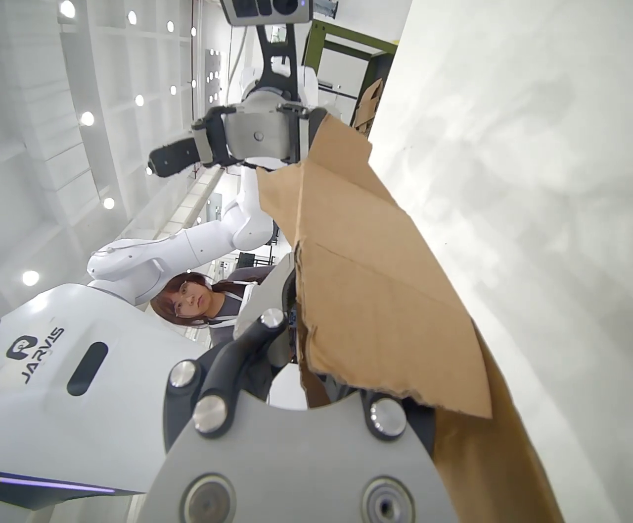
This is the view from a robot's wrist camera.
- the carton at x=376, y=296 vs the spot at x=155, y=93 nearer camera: The carton at x=376, y=296
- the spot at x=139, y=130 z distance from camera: 4633 millimetres
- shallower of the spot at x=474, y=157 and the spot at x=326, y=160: The spot at x=326, y=160
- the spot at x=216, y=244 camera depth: 531 millimetres
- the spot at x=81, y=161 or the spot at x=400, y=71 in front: The spot at x=400, y=71
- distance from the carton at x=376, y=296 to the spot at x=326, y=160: 94 millimetres
